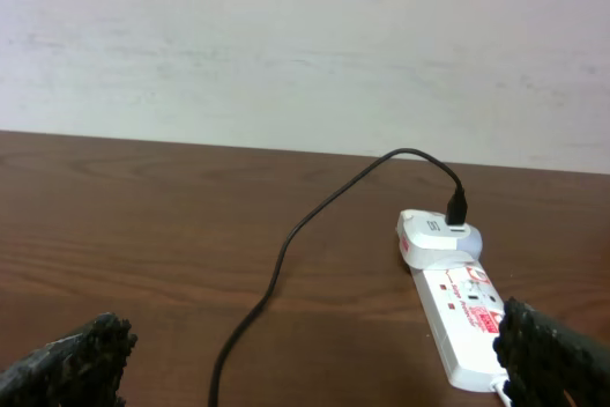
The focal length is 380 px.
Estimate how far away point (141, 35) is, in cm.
53.6
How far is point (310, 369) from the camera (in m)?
0.272
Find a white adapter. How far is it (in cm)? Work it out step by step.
Pixel: (439, 248)
Opposite edges: (430, 213), (490, 391)
Span in the image = √((490 - 430)² + (391 - 213)²) = 188 px
Actual span ≈ 15.4 cm
Depth = focal length × actual span / span in the image = 380 × 15.4 / 188 = 31.1 cm
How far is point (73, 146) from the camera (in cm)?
58.0
